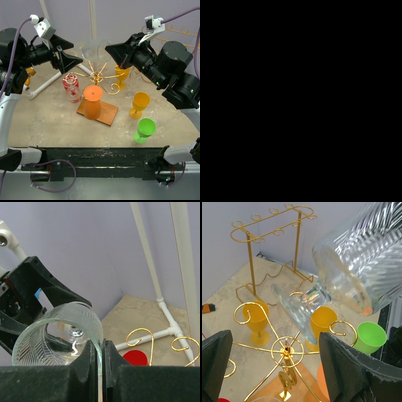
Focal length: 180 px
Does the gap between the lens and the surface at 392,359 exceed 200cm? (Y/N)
N
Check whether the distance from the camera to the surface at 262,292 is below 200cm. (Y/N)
Y
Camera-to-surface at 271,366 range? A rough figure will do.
Maybe 60cm.
